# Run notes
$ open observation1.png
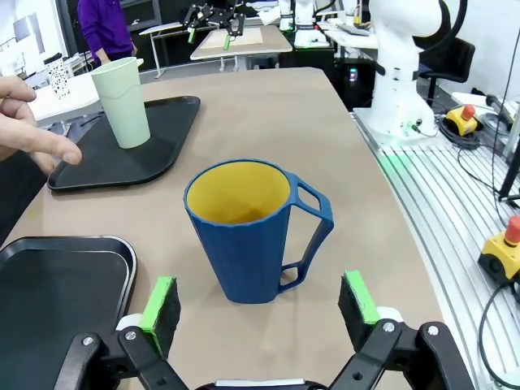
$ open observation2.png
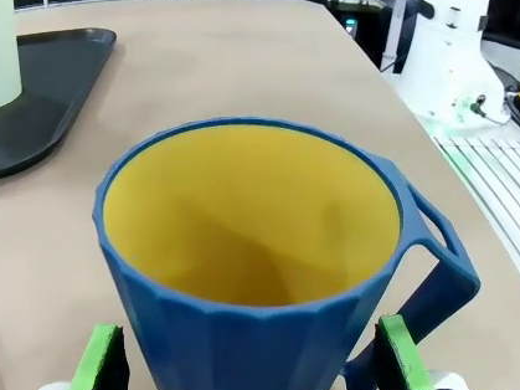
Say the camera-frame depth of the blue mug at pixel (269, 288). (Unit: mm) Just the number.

172

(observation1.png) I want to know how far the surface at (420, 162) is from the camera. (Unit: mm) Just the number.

660

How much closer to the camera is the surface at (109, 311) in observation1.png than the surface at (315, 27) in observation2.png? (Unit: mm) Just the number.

385

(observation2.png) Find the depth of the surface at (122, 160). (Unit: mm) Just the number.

119

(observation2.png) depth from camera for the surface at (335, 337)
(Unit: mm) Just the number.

94

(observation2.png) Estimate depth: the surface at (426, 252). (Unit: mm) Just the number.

266

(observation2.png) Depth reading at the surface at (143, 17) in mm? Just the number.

643

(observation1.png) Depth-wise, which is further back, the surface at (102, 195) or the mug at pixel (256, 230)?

surface at (102, 195)

